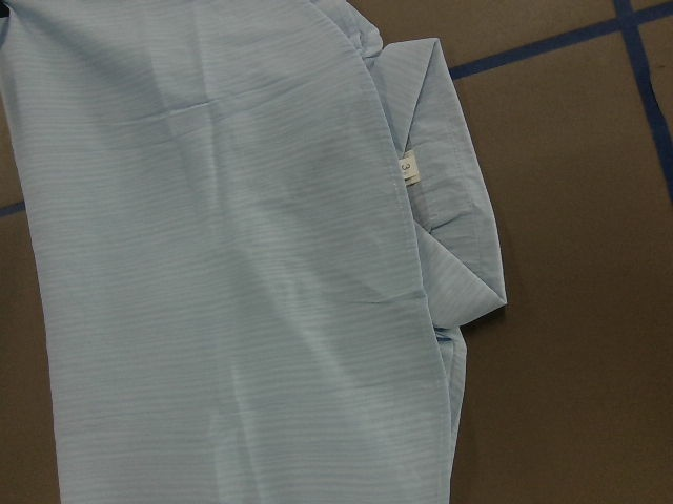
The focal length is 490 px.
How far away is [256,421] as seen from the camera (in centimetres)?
35.1

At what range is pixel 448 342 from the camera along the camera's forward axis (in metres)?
0.327

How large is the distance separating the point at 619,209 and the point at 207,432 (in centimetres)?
32.1

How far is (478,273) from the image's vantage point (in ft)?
1.069

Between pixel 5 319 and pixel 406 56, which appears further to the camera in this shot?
pixel 5 319

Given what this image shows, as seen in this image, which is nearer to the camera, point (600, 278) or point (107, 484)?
point (600, 278)

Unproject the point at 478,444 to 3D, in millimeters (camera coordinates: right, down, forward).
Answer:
(90, 125, 312)

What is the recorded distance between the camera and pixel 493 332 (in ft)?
1.047

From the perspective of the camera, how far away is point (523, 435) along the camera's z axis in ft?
0.999

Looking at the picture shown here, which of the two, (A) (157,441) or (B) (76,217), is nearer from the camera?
(A) (157,441)

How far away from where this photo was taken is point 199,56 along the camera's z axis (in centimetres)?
41.7

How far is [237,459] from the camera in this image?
35.0cm

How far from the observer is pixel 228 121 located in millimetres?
404

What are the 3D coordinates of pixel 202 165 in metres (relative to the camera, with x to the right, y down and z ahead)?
(-0.112, -0.071, 0.404)

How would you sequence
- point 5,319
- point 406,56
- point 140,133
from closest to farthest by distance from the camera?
point 406,56
point 140,133
point 5,319

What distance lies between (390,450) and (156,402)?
0.184 metres

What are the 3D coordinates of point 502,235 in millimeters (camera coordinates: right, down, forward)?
(110, -10, 326)

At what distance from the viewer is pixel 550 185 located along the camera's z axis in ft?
1.055

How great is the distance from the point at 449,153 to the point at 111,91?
306mm

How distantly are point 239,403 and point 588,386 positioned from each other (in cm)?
23.5

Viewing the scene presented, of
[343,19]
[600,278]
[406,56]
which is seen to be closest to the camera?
[600,278]

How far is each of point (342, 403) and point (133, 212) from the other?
0.782 feet

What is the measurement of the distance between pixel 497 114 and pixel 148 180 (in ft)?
0.938
